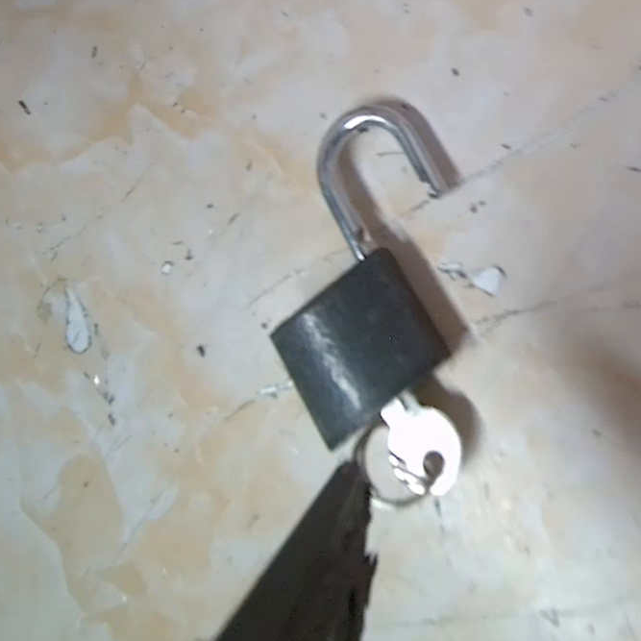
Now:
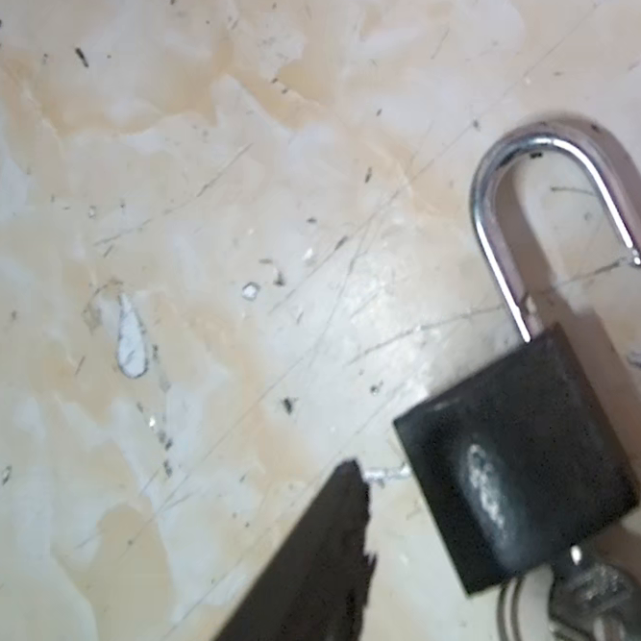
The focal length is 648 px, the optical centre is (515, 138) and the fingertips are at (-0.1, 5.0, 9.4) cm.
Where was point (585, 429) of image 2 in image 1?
[402, 315]
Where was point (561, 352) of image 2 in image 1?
[386, 265]
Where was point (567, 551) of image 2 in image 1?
[393, 401]
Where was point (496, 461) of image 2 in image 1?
[341, 346]
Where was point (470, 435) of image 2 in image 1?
[322, 331]
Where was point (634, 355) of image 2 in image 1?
[443, 264]
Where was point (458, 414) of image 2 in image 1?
[313, 318]
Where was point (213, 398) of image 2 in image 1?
[144, 356]
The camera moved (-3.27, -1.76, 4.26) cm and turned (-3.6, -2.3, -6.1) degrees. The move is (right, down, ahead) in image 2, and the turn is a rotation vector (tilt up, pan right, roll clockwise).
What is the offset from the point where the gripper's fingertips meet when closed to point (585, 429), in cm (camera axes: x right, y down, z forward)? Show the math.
Same point in image 1: (402, 315)
Lens distortion: small
Corrected for the turn = (402, 315) rotated by (3.6, 2.3, 6.1) degrees = (414, 260)
Parallax in x = 414 - 585 = -171 px
Pixels from centre = 414 - 515 = -101 px
Depth = (focal length × move right - pixels from centre × move ahead) / parallax = (648 × (-3.27) - (-101) × 4.26) / (-171) = (-2118.96 - (-430.26)) / (-171) = -1688.7 / (-171) = 9.9 cm
Right of the camera ≈ 1.1 cm
Down from the camera ≈ 4.2 cm
Offset = (right, down, depth) - fingertips = (1.1, 4.2, 9.9) - (-0.1, 5.0, 9.4) = (1.2, -0.8, 0.5) cm
Would closing now pinch that exact spot? maybe
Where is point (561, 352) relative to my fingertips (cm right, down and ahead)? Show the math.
Same point in image 1: (386, 265)
Lens distortion: small
Corrected for the turn = (386, 265) rotated by (3.6, 2.3, 6.1) degrees = (404, 210)
Parallax in x = 404 - 561 = -157 px
Pixels from centre = 404 - 515 = -111 px
Depth = (focal length × move right - pixels from centre × move ahead) / parallax = (648 × (-3.27) - (-111) × 4.26) / (-157) = (-2118.96 - (-472.86)) / (-157) = -1646.1 / (-157) = 10.5 cm
Right of the camera ≈ 0.7 cm
Down from the camera ≈ 3.2 cm
Offset = (right, down, depth) - fingertips = (0.7, 3.2, 10.5) - (-0.1, 5.0, 9.4) = (0.8, -1.8, 1.1) cm
Would closing now pinch that exact spot? no
